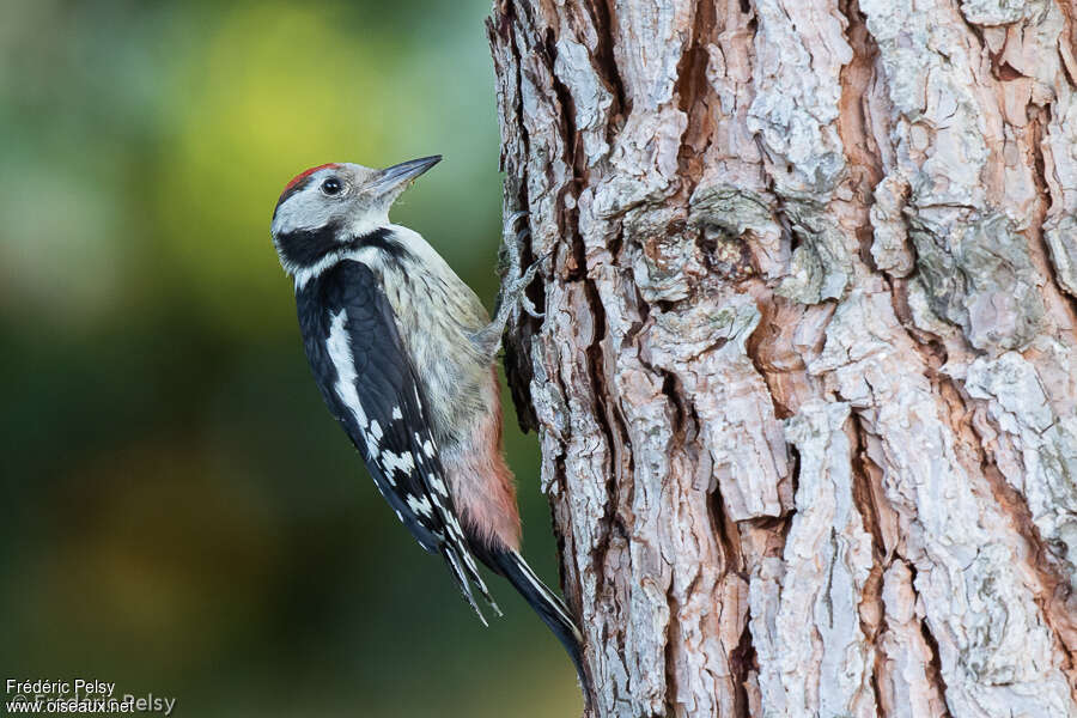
For my lab report, what is the width of the woodpecker at pixel (412, 371)?
a. 72 millimeters
b. 226 millimeters
c. 128 millimeters
d. 41 millimeters

a

how far away is the woodpecker at pixel (412, 371) from the camera in this shot
a. 125 millimeters
b. 885 millimeters
c. 461 millimeters
d. 241 millimeters

c

